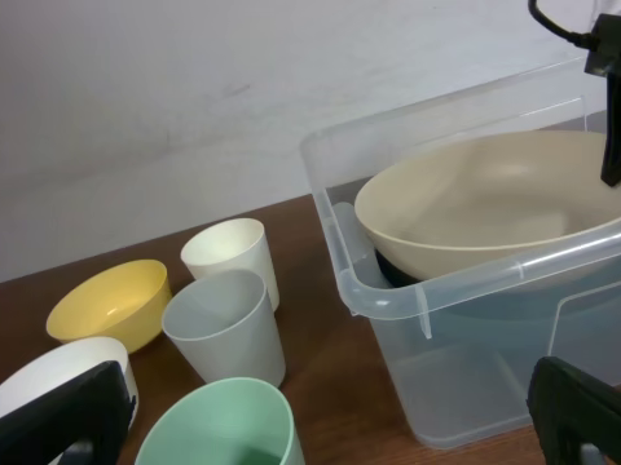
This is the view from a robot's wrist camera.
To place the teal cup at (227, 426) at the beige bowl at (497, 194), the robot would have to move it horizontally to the right in the image.
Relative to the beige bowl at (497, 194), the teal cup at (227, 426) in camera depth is closer.
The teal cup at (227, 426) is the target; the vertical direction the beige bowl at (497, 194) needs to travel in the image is down.
